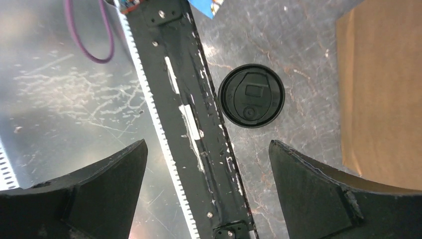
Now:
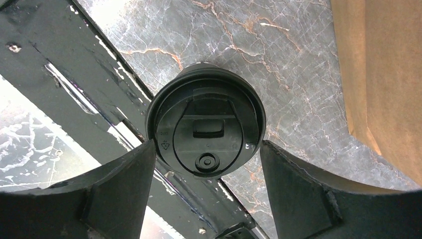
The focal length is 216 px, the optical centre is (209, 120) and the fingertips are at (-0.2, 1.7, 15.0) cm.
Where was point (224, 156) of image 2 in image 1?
[259, 110]
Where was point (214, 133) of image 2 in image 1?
[256, 95]
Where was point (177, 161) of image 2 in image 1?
[234, 108]
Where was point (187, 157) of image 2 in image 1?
[240, 106]
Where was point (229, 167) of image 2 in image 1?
[259, 120]
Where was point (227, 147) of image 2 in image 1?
[262, 104]
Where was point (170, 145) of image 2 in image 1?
[232, 97]
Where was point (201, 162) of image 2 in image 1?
[246, 111]
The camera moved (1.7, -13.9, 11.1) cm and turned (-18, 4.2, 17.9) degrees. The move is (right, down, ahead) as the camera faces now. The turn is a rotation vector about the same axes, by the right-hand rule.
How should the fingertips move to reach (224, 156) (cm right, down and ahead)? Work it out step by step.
In image 1: (259, 110)
Lens distortion: small
Without the rotation = (259, 110) rotated by (18, -4.2, -17.9) degrees = (229, 26)
Disparity in y = 26 - 156 = -130 px
Pixels from centre = 26 - 120 = -94 px
Depth = (focal length * move down - pixels from centre * move ahead) / disparity = (216 * (-13.9) - (-94) * 11.1) / (-130) = (-3002.4 - (-1043.4)) / (-130) = -1959 / (-130) = 15.1 cm
Right of the camera = (x - centre x) * depth / focal length = (224 - 209) * 15.1 / 216 = 1.0 cm
Down from the camera = (y - centre y) * depth / focal length = (156 - 120) * 15.1 / 216 = 2.5 cm
From the fingertips = (right, down, depth) - fingertips = (1.0, 2.5, 15.1) - (-0.2, 1.7, 15.0) = (1.2, 0.8, 0.1) cm
Would closing now pinch that exact spot? yes
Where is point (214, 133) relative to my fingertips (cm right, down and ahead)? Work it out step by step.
In image 1: (256, 95)
Lens distortion: small
Without the rotation = (256, 95) rotated by (18, -4.2, -17.9) degrees = (222, 10)
Disparity in y = 10 - 133 = -123 px
Pixels from centre = 10 - 120 = -110 px
Depth = (focal length * move down - pixels from centre * move ahead) / disparity = (216 * (-13.9) - (-110) * 11.1) / (-123) = (-3002.4 - (-1221)) / (-123) = -1781.4 / (-123) = 14.5 cm
Right of the camera = (x - centre x) * depth / focal length = (214 - 209) * 14.5 / 216 = 0.3 cm
Down from the camera = (y - centre y) * depth / focal length = (133 - 120) * 14.5 / 216 = 0.9 cm
From the fingertips = (right, down, depth) - fingertips = (0.3, 0.9, 14.5) - (-0.2, 1.7, 15.0) = (0.5, -0.8, -0.5) cm
Would closing now pinch that exact spot? yes
